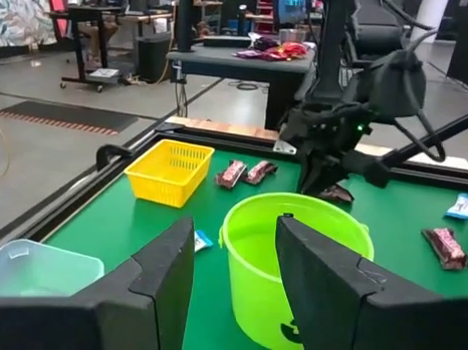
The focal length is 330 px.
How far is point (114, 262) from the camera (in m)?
0.44
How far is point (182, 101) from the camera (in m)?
1.28
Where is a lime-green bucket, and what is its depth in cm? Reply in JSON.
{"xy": [247, 236], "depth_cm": 38.8}
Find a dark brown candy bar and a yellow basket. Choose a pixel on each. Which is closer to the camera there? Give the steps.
Dark brown candy bar: at (439, 236), depth ~ 47.7 cm
Yellow basket: at (176, 155), depth ~ 66.3 cm
Compare the depths: 47.7 < 66.3
Closer: dark brown candy bar
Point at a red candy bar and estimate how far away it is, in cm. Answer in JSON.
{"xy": [227, 179], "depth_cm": 60.2}
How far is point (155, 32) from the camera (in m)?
5.02
